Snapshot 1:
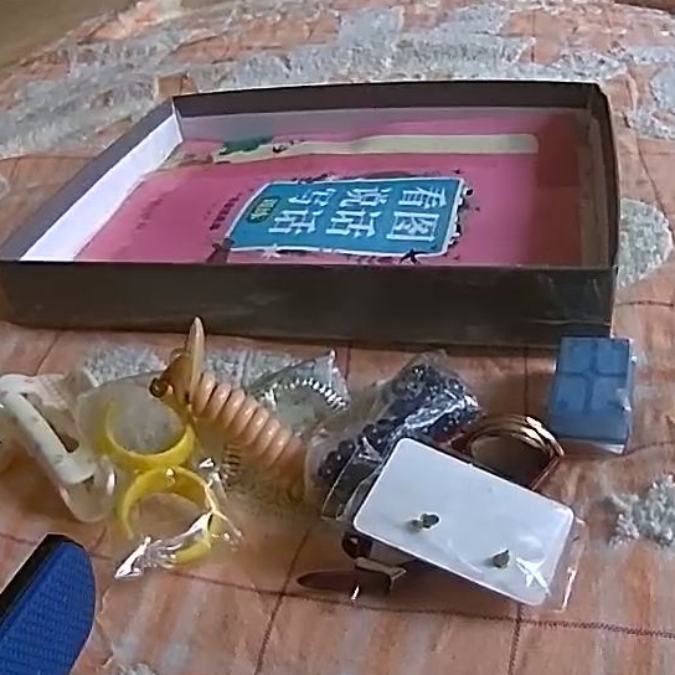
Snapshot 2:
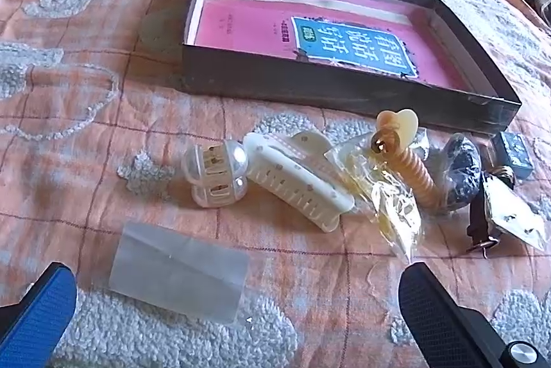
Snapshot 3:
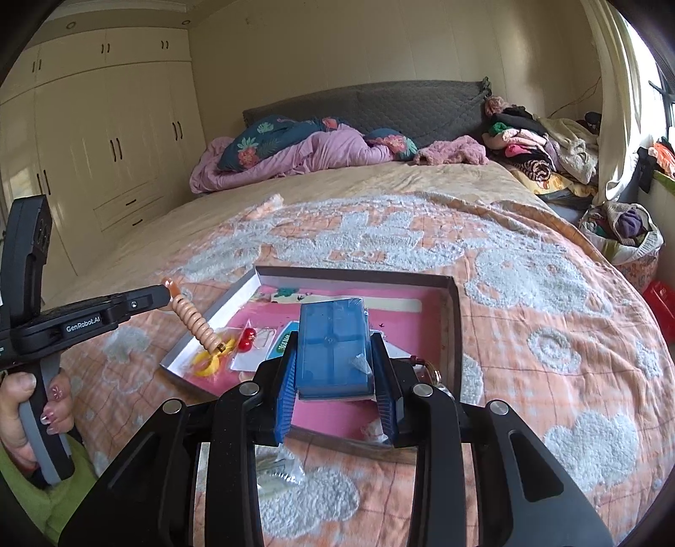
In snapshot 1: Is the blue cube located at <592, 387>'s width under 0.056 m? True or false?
True
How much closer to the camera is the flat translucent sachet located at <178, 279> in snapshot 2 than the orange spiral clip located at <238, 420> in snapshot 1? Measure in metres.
0.078
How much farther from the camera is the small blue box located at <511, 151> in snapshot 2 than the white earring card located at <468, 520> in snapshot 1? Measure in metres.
0.050
